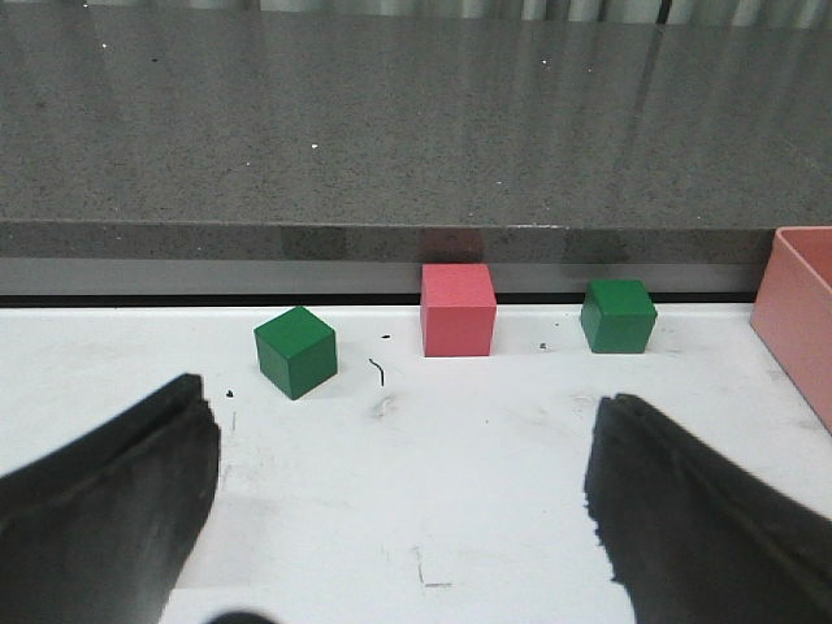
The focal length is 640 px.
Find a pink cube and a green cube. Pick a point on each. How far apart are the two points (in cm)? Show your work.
Pink cube: at (458, 291), depth ≈ 55.2 cm
Green cube: at (295, 343), depth ≈ 51.0 cm
Difference in the image plane ≈ 13.9 cm
Depth difference = 55.2 - 51.0 = 4.2 cm
Straight-line distance = √(difference in the image plane² + depth difference²) = √(13.9² + 4.2²) = 14.5 cm
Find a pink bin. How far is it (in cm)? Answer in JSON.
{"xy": [793, 306], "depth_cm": 54.9}
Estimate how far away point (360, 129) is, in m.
0.719
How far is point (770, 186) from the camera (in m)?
0.648
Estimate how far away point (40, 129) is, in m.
0.683
